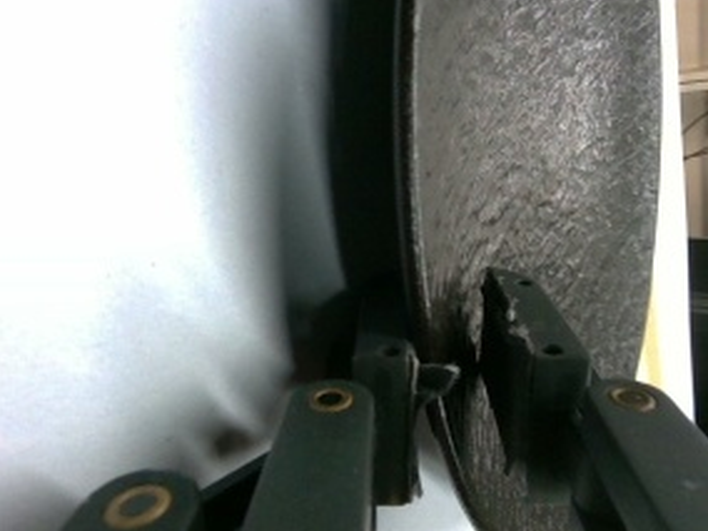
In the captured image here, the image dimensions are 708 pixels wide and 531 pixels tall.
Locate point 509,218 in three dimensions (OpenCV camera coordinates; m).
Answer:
(0.037, -0.011, 0.126)

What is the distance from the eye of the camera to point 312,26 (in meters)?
0.080

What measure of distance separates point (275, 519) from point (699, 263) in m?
1.427

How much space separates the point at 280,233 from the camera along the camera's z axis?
79 mm

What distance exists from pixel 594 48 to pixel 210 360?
6.44 inches

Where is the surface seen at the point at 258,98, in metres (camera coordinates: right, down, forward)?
(-0.012, -0.022, 0.073)

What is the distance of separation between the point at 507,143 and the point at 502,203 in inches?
0.54

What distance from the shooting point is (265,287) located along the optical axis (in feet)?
0.256

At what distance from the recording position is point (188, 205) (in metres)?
0.067

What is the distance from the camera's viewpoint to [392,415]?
72 mm

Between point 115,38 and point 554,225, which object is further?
point 554,225

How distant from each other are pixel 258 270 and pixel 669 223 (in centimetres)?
41.4

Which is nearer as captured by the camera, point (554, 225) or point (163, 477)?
point (163, 477)

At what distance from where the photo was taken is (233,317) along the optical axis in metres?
0.074

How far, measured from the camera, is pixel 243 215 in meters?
0.074

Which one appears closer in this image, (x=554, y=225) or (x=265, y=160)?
(x=265, y=160)

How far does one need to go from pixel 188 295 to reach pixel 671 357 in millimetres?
511

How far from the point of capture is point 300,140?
81 millimetres

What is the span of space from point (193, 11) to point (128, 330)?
37 mm

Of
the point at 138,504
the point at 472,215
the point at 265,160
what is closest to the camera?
the point at 138,504

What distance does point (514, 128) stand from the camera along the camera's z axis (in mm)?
125

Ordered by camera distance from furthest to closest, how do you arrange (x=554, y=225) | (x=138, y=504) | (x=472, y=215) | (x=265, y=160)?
(x=554, y=225) → (x=472, y=215) → (x=265, y=160) → (x=138, y=504)

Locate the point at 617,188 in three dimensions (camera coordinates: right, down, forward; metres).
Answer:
(0.100, -0.029, 0.197)
